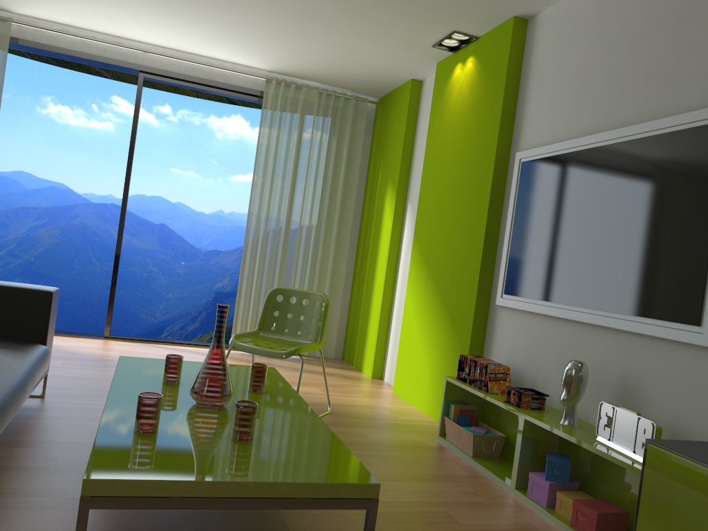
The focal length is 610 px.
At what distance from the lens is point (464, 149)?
421 centimetres

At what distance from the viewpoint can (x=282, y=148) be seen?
5.78 m

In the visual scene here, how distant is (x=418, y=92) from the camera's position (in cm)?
536

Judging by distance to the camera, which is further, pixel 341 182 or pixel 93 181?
pixel 93 181

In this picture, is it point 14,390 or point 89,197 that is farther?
point 89,197

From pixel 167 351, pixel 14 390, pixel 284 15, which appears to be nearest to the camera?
pixel 14 390

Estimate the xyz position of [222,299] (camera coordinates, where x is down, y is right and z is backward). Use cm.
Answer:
(65, -254, -1181)

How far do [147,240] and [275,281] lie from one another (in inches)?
254

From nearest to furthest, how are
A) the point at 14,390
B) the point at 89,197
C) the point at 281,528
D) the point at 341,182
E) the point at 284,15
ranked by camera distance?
1. the point at 281,528
2. the point at 14,390
3. the point at 284,15
4. the point at 341,182
5. the point at 89,197

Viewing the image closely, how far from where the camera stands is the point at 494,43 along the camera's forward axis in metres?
4.00

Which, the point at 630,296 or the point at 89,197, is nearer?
the point at 630,296

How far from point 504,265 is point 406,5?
175cm

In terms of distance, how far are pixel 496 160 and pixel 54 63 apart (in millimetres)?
9560

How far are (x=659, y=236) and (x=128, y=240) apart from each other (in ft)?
33.8

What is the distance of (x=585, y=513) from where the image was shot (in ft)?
8.06

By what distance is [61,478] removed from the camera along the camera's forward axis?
7.78 ft

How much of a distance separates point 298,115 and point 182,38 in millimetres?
1239

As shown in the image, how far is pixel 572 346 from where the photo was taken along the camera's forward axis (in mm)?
3061

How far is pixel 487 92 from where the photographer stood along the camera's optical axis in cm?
402

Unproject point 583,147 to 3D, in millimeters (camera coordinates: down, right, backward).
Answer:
(-603, 1175, -3135)

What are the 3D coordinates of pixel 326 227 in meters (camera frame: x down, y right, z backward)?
(-0.36, -0.26, -5.94)

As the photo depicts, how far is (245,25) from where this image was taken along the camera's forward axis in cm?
461

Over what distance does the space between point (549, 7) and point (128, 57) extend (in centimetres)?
366
